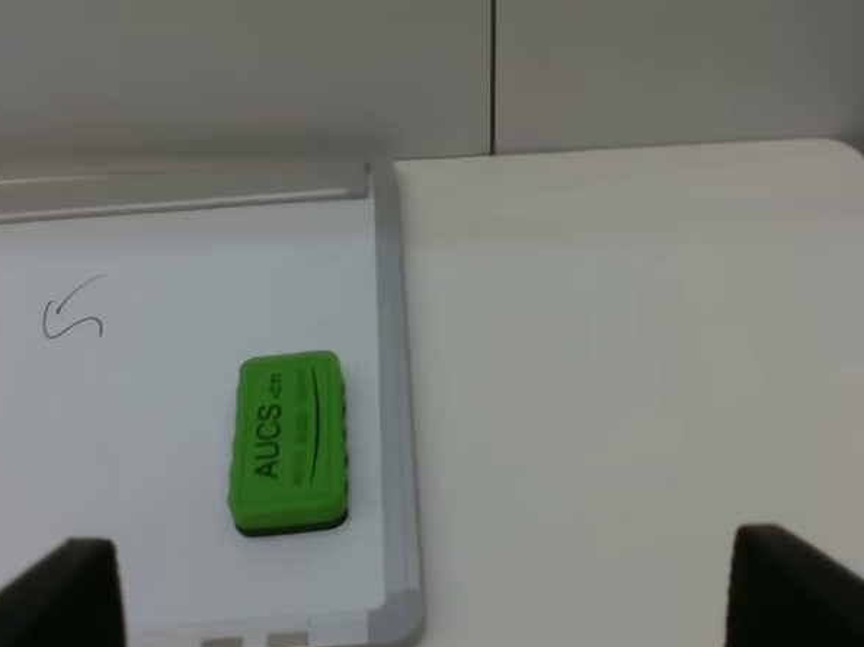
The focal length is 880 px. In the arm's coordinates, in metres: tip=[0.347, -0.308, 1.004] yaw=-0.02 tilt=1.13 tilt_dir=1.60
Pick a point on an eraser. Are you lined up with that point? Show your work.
Eraser: pixel (291, 442)
Going straight down, the gripper lands: below the picture
Offset right in the picture ≈ -0.072 m
Offset up in the picture ≈ 0.213 m
Picture right, in the arm's axes = (cos(yaw), sin(yaw)) = (cos(-0.02), sin(-0.02)) = (1.000, -0.020)
Picture up, in the arm's axes = (-sin(yaw), cos(yaw)) = (0.020, 1.000)
Move = offset right * picture right + offset up * picture up = -0.072 * (1.000, -0.020) + 0.213 * (0.020, 1.000) = (-0.068, 0.214) m
Target = tip + move = (0.347, -0.308) + (-0.068, 0.214) = (0.279, -0.094) m
Distance to move = sqrt((-0.068)^2 + 0.214^2) = 0.225 m
Lined up (within 0.02 m)? 0.225 >= 0.02, so no
